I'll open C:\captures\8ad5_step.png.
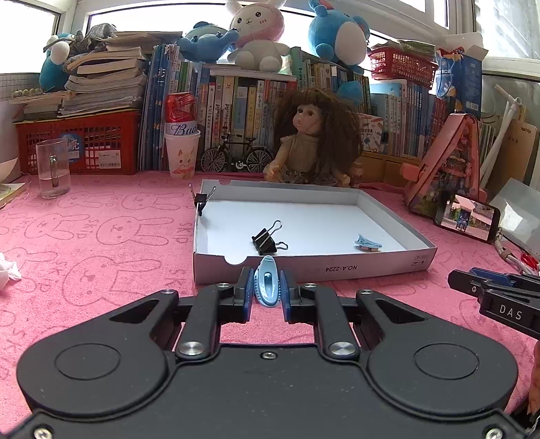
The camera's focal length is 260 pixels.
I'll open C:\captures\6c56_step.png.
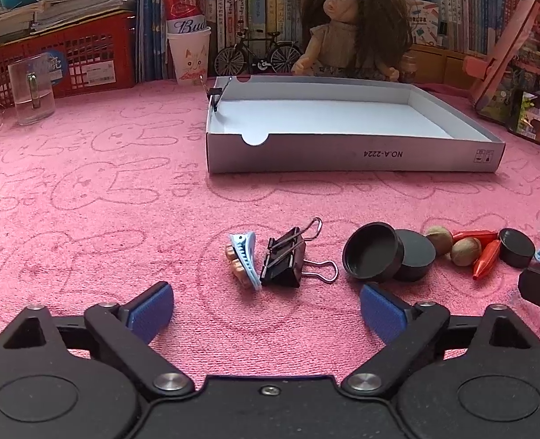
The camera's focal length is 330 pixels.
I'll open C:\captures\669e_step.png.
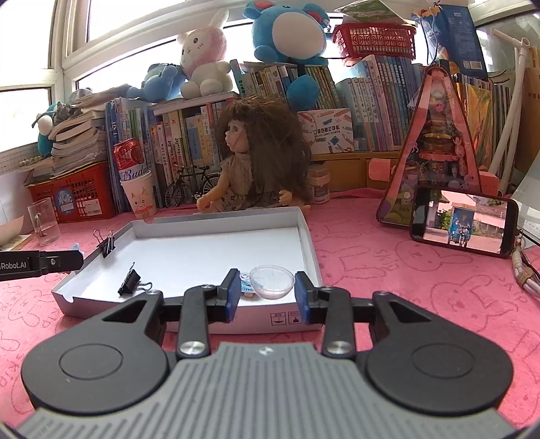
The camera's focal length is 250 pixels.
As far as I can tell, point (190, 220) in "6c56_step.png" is twenty-one centimetres from the camera.
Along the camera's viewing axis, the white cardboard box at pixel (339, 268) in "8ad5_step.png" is twenty-five centimetres out.
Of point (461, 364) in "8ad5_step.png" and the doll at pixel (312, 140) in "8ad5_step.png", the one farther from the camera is the doll at pixel (312, 140) in "8ad5_step.png".
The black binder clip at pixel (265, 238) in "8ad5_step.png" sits thirty centimetres from the camera.
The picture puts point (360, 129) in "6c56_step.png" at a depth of thirty-six centimetres.
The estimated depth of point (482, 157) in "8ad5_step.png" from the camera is sixty centimetres.
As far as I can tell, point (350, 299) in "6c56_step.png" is seventeen centimetres from the camera.
